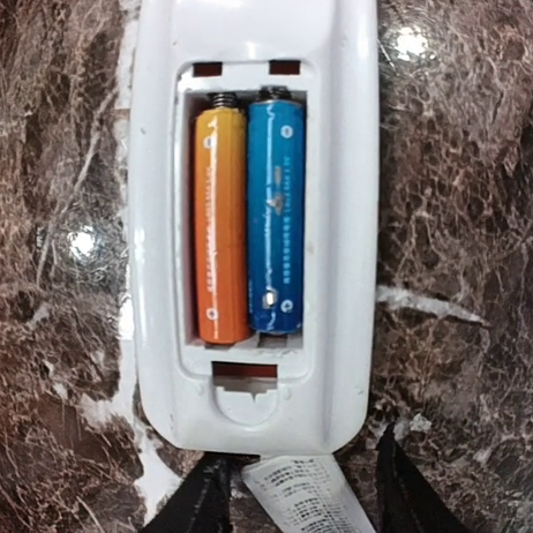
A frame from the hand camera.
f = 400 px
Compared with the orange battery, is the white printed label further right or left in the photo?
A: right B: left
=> A
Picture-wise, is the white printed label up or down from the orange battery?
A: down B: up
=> A
